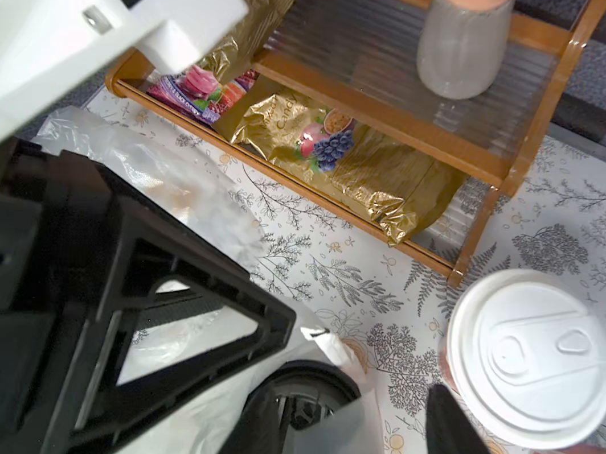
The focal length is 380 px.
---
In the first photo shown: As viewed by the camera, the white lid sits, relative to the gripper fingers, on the right.
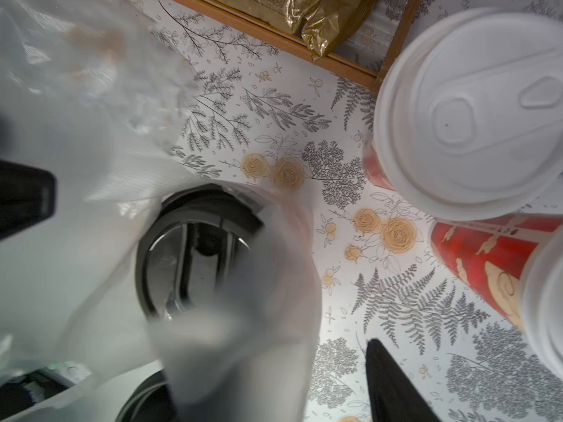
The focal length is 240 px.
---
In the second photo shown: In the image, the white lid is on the right.
